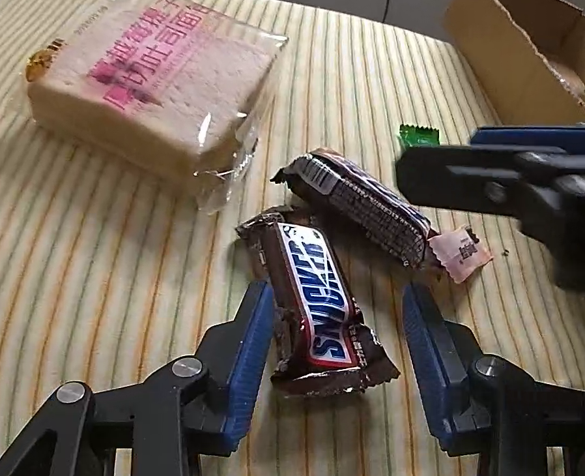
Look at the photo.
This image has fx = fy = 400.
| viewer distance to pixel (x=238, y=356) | 91 millimeters |
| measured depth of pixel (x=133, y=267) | 146 millimeters |
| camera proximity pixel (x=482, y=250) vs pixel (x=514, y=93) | pixel (x=482, y=250) |
